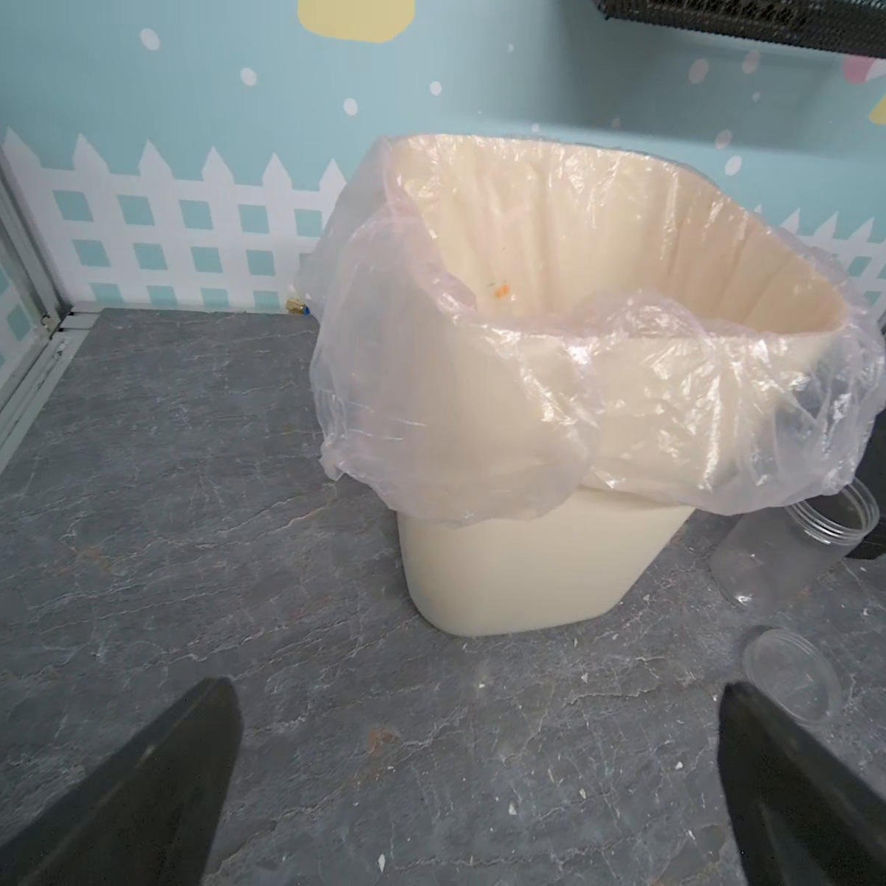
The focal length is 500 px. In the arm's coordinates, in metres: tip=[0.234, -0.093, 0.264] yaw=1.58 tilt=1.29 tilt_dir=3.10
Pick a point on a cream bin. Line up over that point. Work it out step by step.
Cream bin: pixel (523, 568)
Where the gripper would land: below the picture
Offset right in the picture ≈ 0.051 m
Offset up in the picture ≈ 0.124 m
Picture right, in the arm's axes = (cos(yaw), sin(yaw)) = (cos(1.58), sin(1.58)) = (-0.009, 1.000)
Picture up, in the arm's axes = (-sin(yaw), cos(yaw)) = (-1.000, -0.009)
Move = offset right × picture right + offset up × picture up = 0.051 × (-0.009, 1.000) + 0.124 × (-1.000, -0.009) = (-0.124, 0.050) m
Target = tip + move = (0.234, -0.093) + (-0.124, 0.050) = (0.110, -0.043) m
Length of the move = √((-0.124)² + 0.050²) = 0.134 m
Lined up already (within 0.02 m)? 0.134 ≥ 0.02, so no
